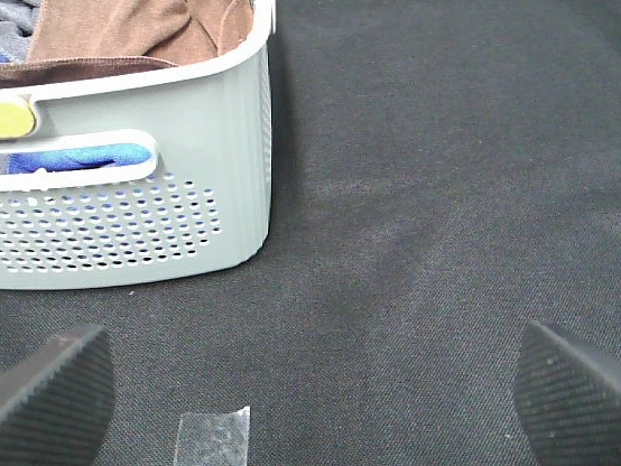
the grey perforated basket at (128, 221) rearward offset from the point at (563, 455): 25 centimetres
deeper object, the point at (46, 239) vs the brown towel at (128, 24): the brown towel at (128, 24)
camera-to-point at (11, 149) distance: 29 centimetres
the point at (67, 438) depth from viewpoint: 10 centimetres
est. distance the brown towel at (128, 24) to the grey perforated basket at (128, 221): 23 centimetres
